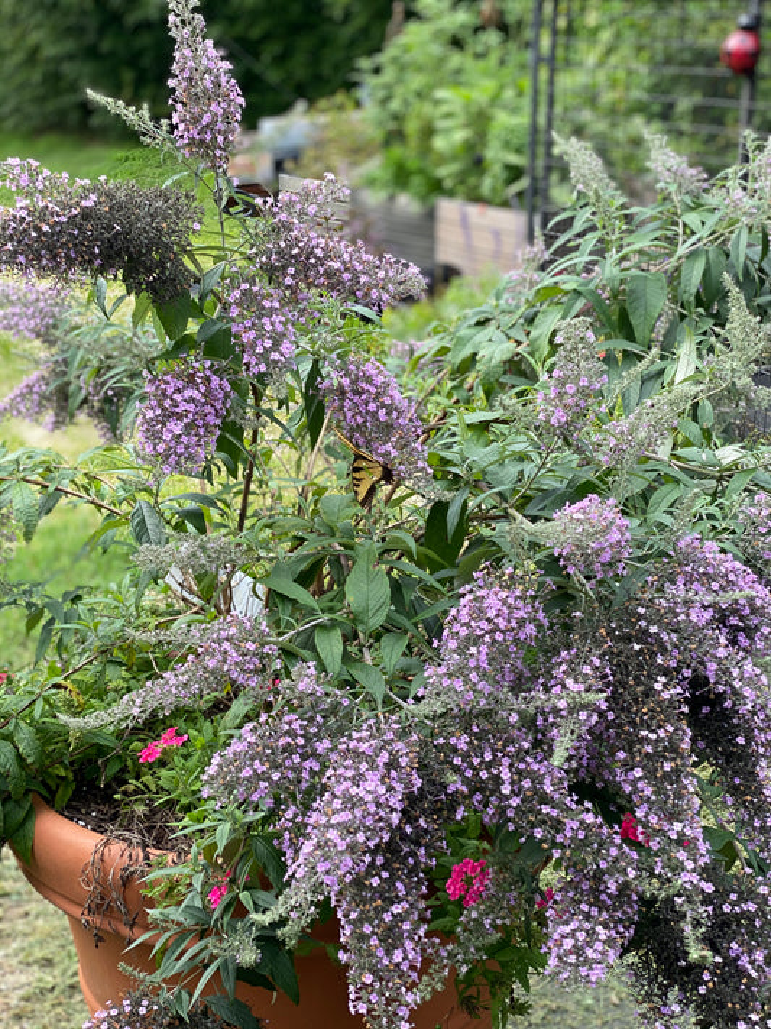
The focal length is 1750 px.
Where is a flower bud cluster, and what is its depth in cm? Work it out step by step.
Pixel: (376, 417)
Edge pixels: (336, 363), (426, 479)
Size in the image = sqrt((426 - 336)^2 + (479 - 363)^2) = 147 px
True size: about 12.0 cm
Distance = focal length * true size / size in the image = 1750 * 12.0 / 147 = 142.9 cm
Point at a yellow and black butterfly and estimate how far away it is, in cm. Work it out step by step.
Pixel: (366, 473)
Edge pixels: (336, 429), (371, 508)
Size in the image = sqrt((371 - 336)^2 + (508 - 429)^2) = 86 px
True size: about 7.7 cm
Distance = focal length * true size / size in the image = 1750 * 7.7 / 86 = 156.7 cm
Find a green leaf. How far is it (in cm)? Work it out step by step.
Pixel: (368, 594)
Edge pixels: (368, 552), (369, 633)
Size in the image = sqrt((369 - 368)^2 + (633 - 552)^2) = 81 px
True size: about 6.6 cm
Distance = focal length * true size / size in the image = 1750 * 6.6 / 81 = 142.6 cm
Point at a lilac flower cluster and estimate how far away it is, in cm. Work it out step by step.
Pixel: (198, 675)
Edge pixels: (73, 727), (268, 640)
Size in the image = sqrt((268 - 73)^2 + (727 - 640)^2) = 214 px
True size: about 16.7 cm
Distance = focal length * true size / size in the image = 1750 * 16.7 / 214 = 136.6 cm
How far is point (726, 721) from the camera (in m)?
1.425
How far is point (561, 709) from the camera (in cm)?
130.6
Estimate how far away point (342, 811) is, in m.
1.266
